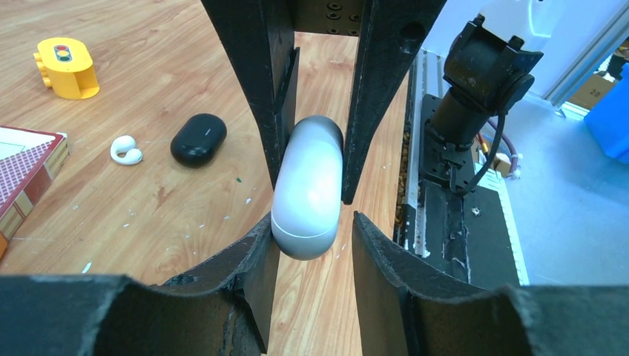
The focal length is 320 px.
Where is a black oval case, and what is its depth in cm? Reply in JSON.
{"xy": [199, 139], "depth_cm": 28.9}
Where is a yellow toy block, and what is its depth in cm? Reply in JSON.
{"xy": [67, 67], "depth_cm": 29.4}
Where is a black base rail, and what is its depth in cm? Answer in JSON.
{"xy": [452, 223], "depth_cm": 33.4}
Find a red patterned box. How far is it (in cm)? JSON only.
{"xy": [26, 174], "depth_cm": 22.4}
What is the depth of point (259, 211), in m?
0.282
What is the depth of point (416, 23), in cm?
9.1
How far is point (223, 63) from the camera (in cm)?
42.7
